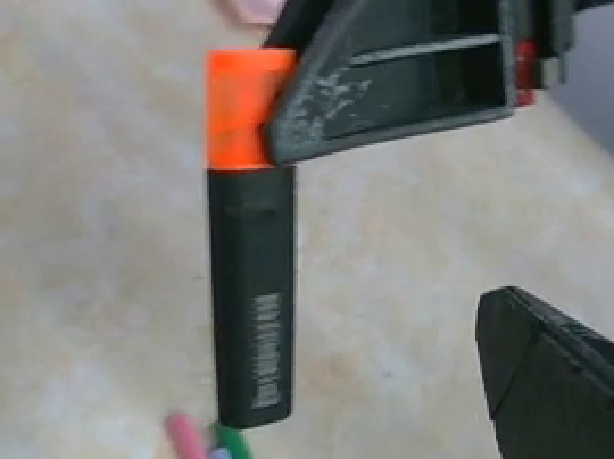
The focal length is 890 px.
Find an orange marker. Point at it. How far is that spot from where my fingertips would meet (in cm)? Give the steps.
Where the fingertips would meet: pixel (222, 311), depth ≈ 14.9 cm
Orange marker: pixel (253, 194), depth ≈ 23.7 cm
Forward = object depth − fingertip depth = 23.7 − 14.9 = 8.8 cm
Right of the fingertips ≈ 0.9 cm
Down from the fingertips ≈ -2.0 cm
Distance = √(forward² + right² + down²) = √(8.8² + 0.9² + (-2.0)²) = 9.1 cm
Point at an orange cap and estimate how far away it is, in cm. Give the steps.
Location: (246, 80)
Opposite edges: (251, 51), (251, 169)
Span in pixels = 169 − 51 = 118 px
Physical span ≈ 3.1 cm
Distance from the camera = focal length × physical span / span in pixels = 890 × 3.1 / 118 = 23.4 cm
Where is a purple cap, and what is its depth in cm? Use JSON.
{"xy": [221, 457], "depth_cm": 45.7}
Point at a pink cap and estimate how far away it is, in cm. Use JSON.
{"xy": [183, 428], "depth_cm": 45.9}
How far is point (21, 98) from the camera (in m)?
0.53
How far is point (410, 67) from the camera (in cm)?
25.3
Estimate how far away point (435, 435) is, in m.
0.54
